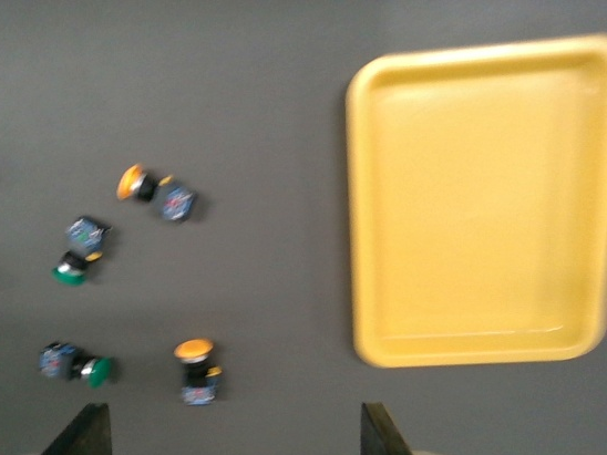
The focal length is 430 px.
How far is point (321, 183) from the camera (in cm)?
48.0
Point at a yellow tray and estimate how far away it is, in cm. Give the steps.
Location: (475, 198)
Opposite edges: (475, 47), (485, 364)
Span in the image = sqrt((485 - 475)^2 + (364 - 47)^2) = 317 px
Physical span ≈ 33.6 cm
Depth = focal length * physical span / span in the image = 430 * 33.6 / 317 = 45.6 cm
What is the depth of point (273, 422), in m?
0.559
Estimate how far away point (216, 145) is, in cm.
48.2
